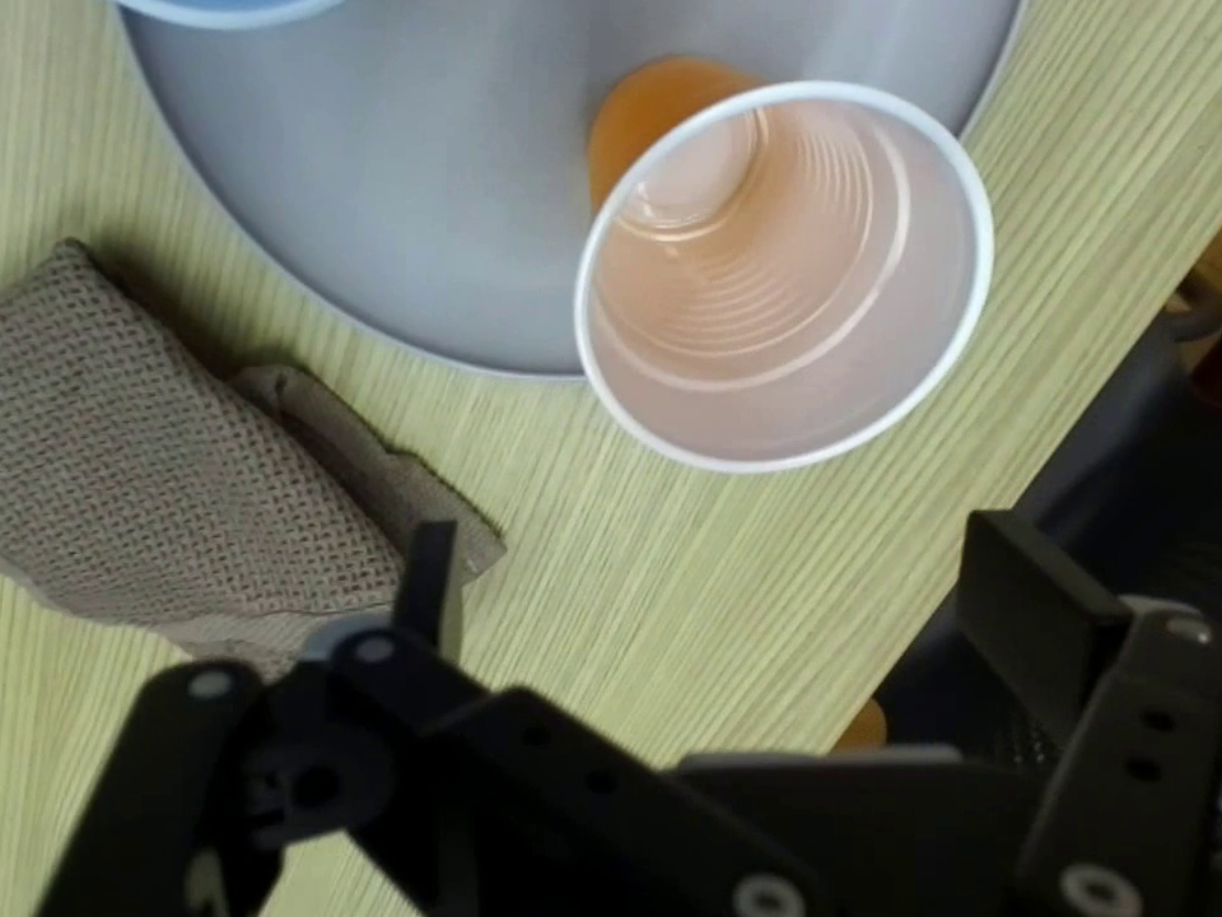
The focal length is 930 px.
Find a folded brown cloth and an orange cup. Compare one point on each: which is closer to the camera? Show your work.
Folded brown cloth: pixel (133, 471), depth ≈ 32.0 cm
Orange cup: pixel (783, 279), depth ≈ 27.2 cm
Compare the depths: 27.2 < 32.0
Closer to the camera: orange cup
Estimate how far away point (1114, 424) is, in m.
0.729
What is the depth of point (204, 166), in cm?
28.9
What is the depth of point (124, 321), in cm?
29.5
